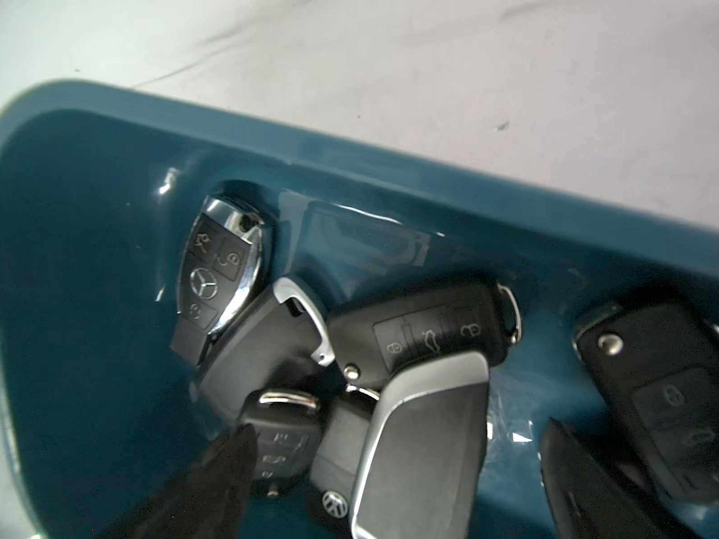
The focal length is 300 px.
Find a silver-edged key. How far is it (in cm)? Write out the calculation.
Position in the image: (424, 443)
Edge pixels: (366, 434), (482, 460)
Span in pixels = sqrt((482 - 366)^2 + (460 - 434)^2) = 119 px
True span: about 3.8 cm
Distance from the camera = focal length * true span / span in pixels = 300 * 3.8 / 119 = 9.6 cm
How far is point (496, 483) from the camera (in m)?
0.124
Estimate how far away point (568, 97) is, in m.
0.095
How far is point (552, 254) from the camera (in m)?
0.102
